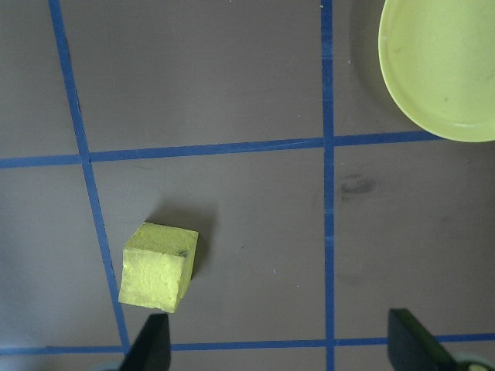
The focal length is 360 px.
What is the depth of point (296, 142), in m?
0.343
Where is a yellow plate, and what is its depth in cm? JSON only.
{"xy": [435, 42], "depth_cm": 30.7}
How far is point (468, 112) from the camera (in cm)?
32.1
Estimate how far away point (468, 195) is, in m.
0.351
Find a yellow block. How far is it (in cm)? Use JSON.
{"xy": [158, 251], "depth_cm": 32.2}
